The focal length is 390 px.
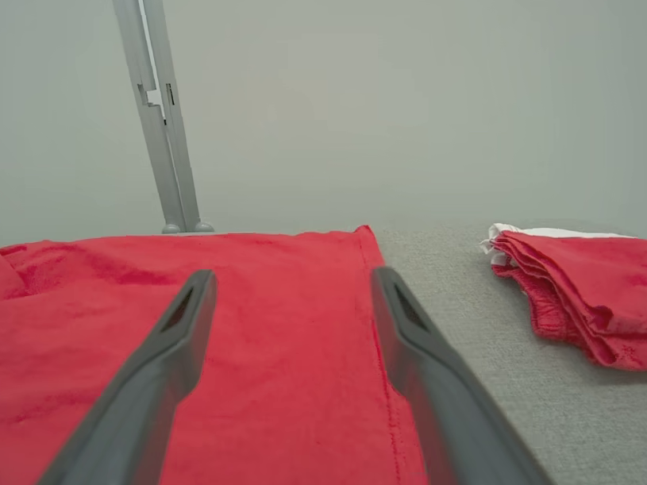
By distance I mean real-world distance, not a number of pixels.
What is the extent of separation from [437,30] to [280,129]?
289 millimetres

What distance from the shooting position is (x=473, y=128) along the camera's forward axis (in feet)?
2.326

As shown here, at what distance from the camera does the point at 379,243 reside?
42.0cm

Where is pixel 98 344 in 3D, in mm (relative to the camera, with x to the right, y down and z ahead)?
(-159, 72, 260)

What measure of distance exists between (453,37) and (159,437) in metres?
0.712

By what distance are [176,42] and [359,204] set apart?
423 mm

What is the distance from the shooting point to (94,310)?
29.2 cm

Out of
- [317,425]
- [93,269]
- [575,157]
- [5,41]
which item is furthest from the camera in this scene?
[575,157]

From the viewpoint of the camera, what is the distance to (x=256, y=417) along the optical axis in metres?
0.221

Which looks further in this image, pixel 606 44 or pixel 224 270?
pixel 606 44

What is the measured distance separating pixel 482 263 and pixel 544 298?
9.4cm

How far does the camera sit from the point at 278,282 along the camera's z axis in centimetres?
33.1

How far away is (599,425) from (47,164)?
0.861 meters

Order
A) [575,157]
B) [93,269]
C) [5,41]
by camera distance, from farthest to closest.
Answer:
1. [575,157]
2. [5,41]
3. [93,269]

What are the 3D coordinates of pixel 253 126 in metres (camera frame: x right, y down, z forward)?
(-0.123, -0.204, 0.684)

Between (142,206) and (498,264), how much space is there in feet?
2.109

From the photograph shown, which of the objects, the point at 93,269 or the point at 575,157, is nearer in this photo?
the point at 93,269

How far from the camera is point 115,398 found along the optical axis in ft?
0.213

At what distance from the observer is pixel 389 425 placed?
223mm

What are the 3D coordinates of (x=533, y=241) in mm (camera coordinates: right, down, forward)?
(169, 0, 337)

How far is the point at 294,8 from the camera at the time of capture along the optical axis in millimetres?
604

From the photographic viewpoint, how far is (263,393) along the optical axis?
236 millimetres

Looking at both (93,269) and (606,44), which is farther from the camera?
(606,44)
